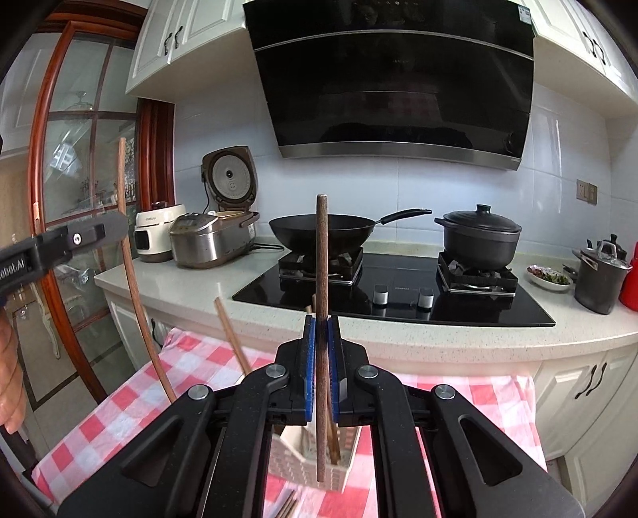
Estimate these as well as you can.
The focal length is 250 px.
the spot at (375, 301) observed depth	52.0 cm
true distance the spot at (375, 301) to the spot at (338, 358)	44.9 cm
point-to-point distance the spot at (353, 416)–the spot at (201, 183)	131.7 cm
